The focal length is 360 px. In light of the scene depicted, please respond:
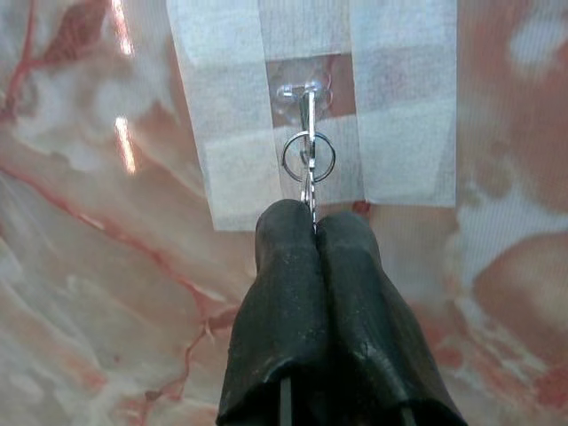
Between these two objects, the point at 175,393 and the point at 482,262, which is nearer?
the point at 482,262

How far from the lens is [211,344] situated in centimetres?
19.7

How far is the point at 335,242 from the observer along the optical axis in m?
0.08

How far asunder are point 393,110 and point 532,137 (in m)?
0.05

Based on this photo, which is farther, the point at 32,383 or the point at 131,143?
the point at 32,383

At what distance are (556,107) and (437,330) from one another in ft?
0.33

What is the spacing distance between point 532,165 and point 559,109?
0.02 meters

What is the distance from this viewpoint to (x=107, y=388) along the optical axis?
9.23 inches

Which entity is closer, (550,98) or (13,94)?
(550,98)

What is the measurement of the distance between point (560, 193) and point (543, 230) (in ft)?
0.05

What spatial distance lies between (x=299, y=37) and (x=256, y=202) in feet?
0.21

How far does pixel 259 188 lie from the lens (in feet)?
0.49

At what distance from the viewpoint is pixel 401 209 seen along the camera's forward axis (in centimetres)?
14.2

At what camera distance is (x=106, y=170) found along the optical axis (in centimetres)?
16.2

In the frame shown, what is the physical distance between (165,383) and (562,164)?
228 millimetres

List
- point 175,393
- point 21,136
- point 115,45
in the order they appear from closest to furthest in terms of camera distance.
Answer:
point 115,45
point 21,136
point 175,393

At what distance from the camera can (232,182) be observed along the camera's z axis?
0.498ft

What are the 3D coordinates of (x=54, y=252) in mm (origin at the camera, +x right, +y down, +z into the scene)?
(-121, 19, 191)

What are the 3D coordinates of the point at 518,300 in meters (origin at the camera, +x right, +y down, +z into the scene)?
(0.098, 0.035, 0.149)

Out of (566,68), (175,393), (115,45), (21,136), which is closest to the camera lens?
(566,68)

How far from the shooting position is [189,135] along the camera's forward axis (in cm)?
14.7

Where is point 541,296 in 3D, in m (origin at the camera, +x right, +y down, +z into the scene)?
(0.106, 0.033, 0.146)

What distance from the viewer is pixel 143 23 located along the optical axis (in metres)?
0.13
